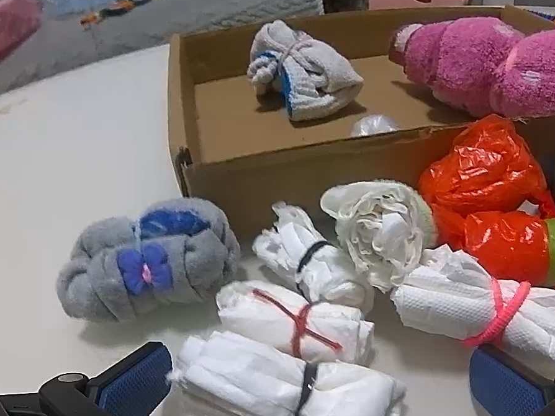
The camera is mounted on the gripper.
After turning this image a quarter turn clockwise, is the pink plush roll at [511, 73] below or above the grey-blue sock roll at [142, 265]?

below

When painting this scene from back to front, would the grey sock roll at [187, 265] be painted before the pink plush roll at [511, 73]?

no

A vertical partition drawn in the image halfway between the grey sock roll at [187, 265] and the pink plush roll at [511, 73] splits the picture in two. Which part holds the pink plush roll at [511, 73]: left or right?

right

